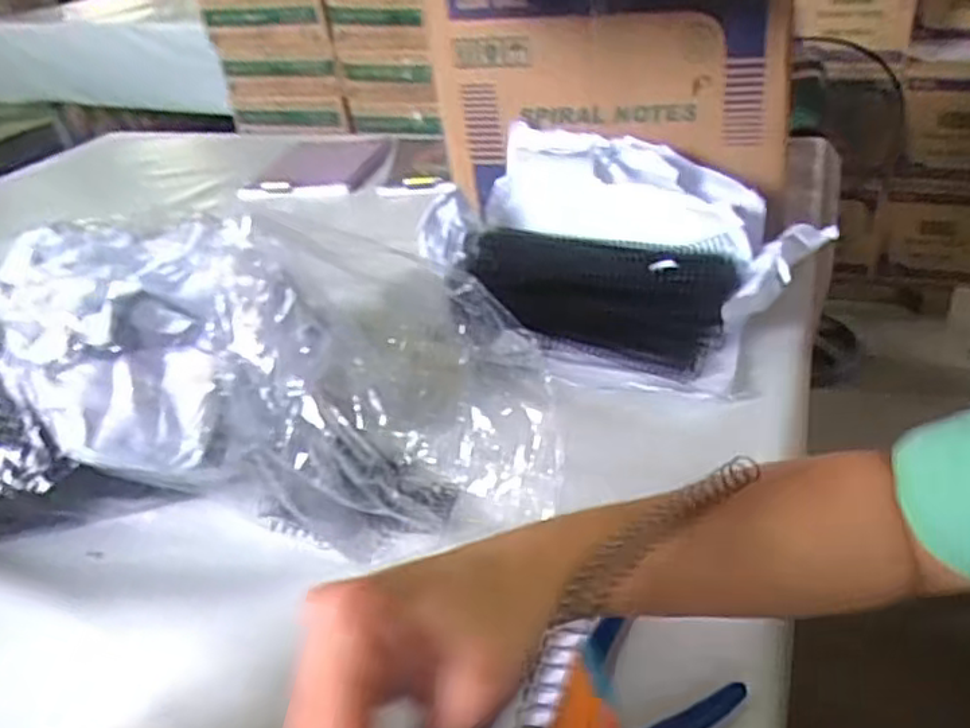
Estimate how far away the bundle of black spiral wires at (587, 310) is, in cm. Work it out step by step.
Edges: (465, 260), (735, 290)
True size ≈ 24.1 cm
Apparent size = √((735 - 465)² + (290 - 260)²) = 272 px
Focal length ≈ 780 px
Depth = focal length · true size / apparent size = 780 · 24.1 / 272 = 69.1 cm
